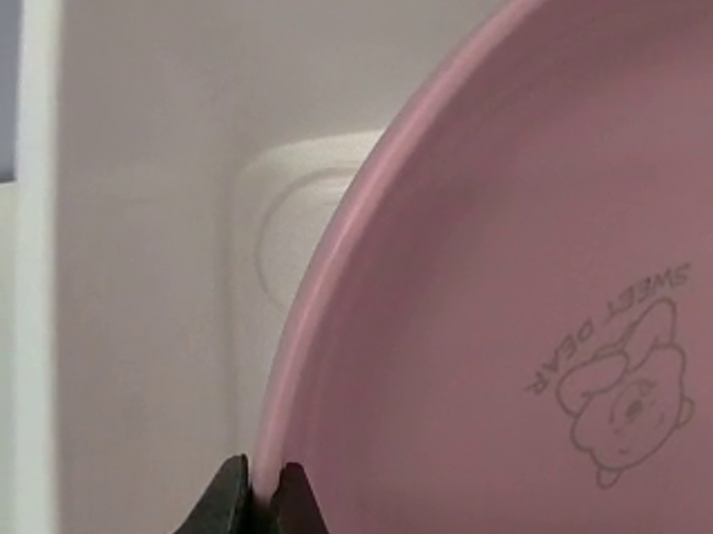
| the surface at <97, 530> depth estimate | 21 centimetres |
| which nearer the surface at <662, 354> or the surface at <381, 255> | the surface at <381, 255> |
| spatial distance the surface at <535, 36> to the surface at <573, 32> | 1 centimetre |
